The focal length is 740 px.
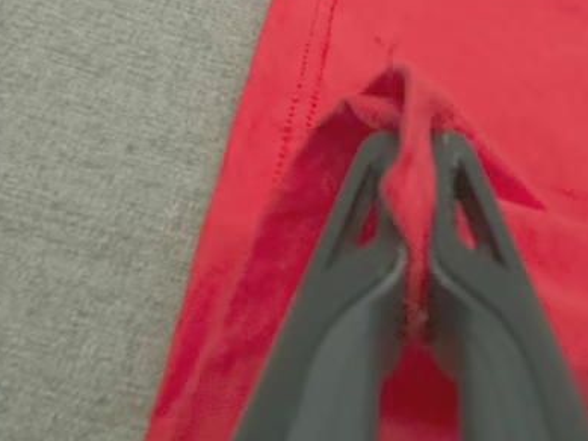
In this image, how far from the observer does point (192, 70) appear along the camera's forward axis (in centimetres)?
17.9

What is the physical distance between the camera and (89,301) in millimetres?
142

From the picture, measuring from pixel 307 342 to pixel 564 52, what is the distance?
18.2 cm

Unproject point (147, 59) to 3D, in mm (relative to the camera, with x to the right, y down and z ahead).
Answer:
(-34, -39, 178)

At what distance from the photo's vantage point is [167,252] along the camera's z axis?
0.150 metres

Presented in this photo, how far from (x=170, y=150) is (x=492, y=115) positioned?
85mm

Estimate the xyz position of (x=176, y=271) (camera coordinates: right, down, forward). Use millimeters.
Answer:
(-22, 9, 148)

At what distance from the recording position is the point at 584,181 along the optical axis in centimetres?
18.8

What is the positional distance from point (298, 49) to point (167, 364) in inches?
3.40

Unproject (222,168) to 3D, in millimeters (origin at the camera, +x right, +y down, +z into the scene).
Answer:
(-15, -12, 161)

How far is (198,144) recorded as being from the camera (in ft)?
0.547

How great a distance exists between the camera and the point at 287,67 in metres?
0.181

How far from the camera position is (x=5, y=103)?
0.162 m

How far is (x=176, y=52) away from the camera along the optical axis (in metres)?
0.181

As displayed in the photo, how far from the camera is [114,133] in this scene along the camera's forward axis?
16.3 centimetres
